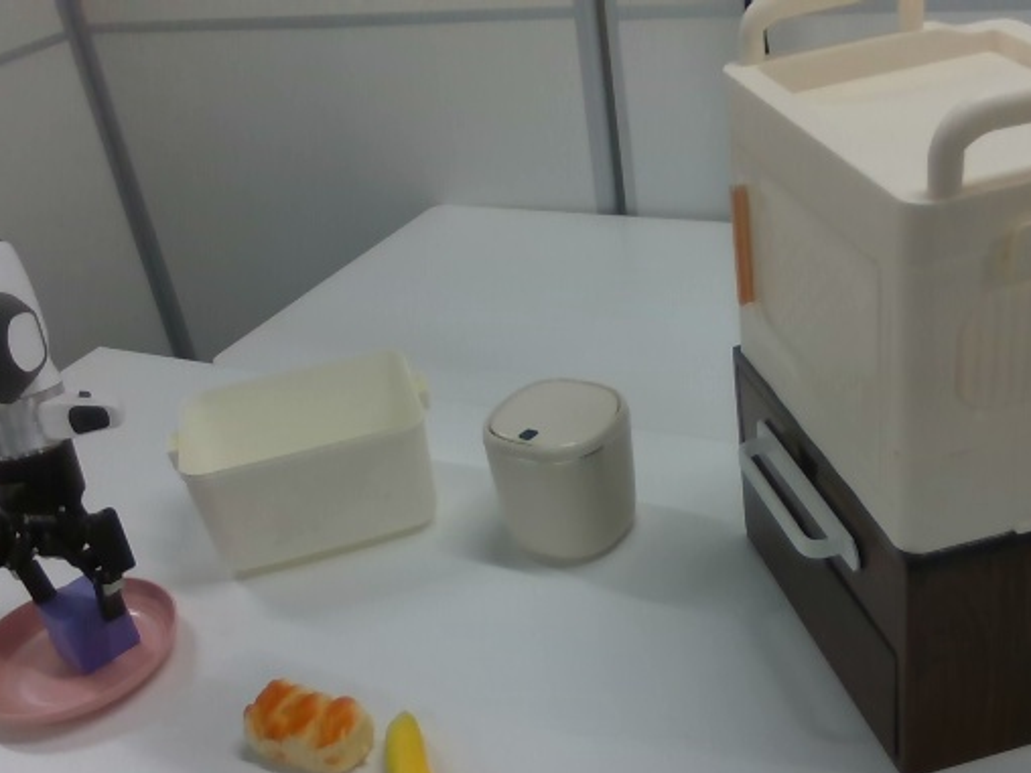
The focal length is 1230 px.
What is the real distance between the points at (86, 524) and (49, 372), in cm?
13.6
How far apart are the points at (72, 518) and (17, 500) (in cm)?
4.7
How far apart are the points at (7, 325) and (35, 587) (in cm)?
30.6
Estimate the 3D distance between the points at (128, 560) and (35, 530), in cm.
9.1
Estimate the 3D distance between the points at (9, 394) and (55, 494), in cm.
13.9
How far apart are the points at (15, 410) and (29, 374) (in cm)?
7.7
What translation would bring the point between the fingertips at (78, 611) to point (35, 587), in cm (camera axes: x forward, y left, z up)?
0.7, 4.3, 2.2
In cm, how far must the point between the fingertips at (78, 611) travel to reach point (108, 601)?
5.5
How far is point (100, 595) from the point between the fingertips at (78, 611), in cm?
5.6
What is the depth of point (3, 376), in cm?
95.8
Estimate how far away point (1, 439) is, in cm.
104.9
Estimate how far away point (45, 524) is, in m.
1.11
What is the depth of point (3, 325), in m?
0.96
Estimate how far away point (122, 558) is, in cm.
111.3
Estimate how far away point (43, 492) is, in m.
1.08
